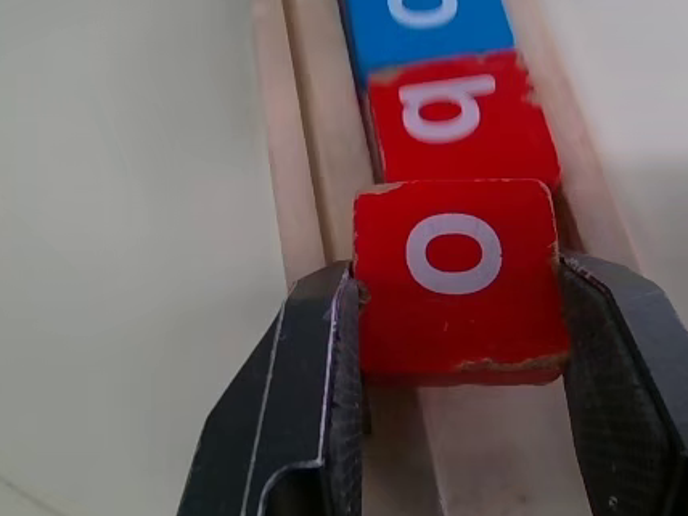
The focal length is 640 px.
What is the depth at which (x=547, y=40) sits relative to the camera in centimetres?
13.0

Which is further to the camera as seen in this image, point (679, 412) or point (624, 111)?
point (624, 111)

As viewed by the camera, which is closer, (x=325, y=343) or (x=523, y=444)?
(x=325, y=343)

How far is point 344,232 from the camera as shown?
113 millimetres

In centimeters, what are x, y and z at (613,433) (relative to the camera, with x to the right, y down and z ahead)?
(3.0, 2.0, 6.9)

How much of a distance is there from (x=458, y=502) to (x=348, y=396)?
3.3 centimetres

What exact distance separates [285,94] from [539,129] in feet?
0.166

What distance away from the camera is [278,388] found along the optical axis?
0.067m

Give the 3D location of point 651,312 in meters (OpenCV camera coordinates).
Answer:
(0.036, 0.006, 0.071)

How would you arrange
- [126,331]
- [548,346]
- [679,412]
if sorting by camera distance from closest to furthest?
[679,412] → [548,346] → [126,331]

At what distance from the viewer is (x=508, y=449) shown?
97 mm

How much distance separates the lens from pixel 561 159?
0.380 ft

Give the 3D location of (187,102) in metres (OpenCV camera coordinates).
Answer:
(-0.032, -0.032, 0.133)

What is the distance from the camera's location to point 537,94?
11.4cm

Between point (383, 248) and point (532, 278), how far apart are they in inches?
0.89

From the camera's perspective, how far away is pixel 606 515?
7.2 centimetres

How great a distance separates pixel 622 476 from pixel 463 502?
32mm

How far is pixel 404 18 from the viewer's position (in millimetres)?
124

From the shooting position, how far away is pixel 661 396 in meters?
0.060

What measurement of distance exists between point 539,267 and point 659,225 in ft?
0.119

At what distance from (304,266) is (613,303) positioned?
56mm

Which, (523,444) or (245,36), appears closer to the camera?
(523,444)

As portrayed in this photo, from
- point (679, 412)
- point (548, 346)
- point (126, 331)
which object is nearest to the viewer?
point (679, 412)
